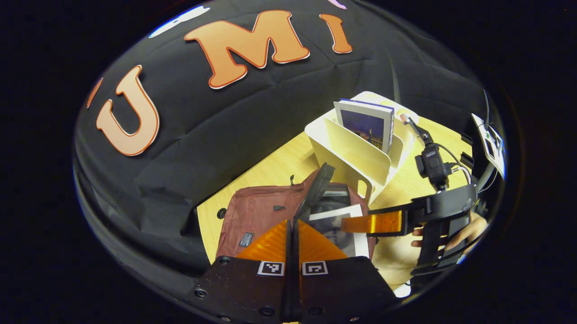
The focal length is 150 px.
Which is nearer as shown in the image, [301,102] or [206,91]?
[206,91]

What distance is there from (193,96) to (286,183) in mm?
455

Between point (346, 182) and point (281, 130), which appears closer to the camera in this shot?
point (346, 182)

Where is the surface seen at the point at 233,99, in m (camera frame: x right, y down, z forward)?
(-0.170, -0.233, 0.389)

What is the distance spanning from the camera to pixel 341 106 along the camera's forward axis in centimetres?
35.8

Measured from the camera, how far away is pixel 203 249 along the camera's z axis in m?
0.490

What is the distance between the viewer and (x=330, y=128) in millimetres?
427

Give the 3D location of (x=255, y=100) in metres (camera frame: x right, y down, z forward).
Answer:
(-0.105, -0.245, 0.431)

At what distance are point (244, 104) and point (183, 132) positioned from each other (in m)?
0.226

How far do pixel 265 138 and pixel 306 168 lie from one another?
21.1 centimetres

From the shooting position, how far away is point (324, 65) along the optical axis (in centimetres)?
43.8

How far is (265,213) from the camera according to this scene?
1.266ft

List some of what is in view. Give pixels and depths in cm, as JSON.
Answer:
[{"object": "bag", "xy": [261, 216], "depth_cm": 38.2}]

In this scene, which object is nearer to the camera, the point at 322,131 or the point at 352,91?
the point at 322,131

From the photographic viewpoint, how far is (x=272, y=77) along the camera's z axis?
1.295 ft

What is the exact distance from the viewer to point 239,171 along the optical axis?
23.82 inches

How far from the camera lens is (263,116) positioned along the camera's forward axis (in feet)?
1.611

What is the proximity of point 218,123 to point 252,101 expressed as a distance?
0.457 ft
